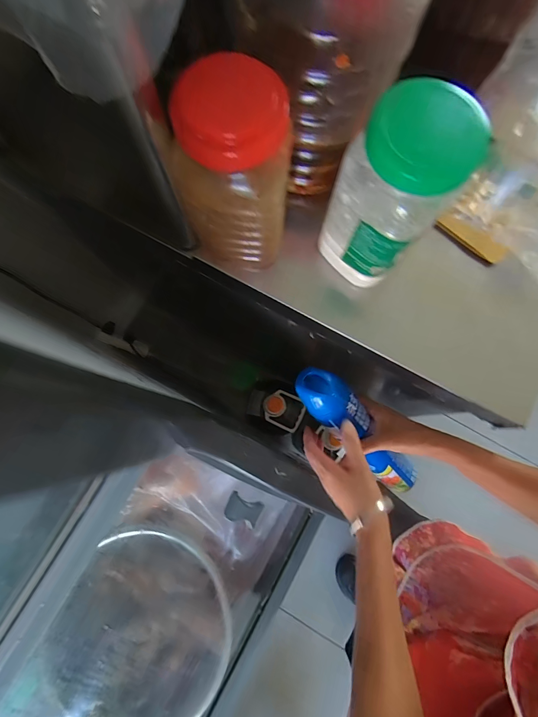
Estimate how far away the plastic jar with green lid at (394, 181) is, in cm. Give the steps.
Edges: (465, 89), (326, 260)
Actual size ~ 22.0 cm
Apparent size = sqrt((465 - 326)**2 + (260 - 89)**2) = 220 px
Focal length ~ 340 px
Distance from the camera = focal length * actual size / apparent size = 340 * 22.0 / 220 = 34.0 cm
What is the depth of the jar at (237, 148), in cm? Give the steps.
Edges: (232, 51), (232, 267)
Actual size ~ 21.3 cm
Apparent size = 267 - 51 = 216 px
Distance from the camera = focal length * actual size / apparent size = 340 * 21.3 / 216 = 33.5 cm
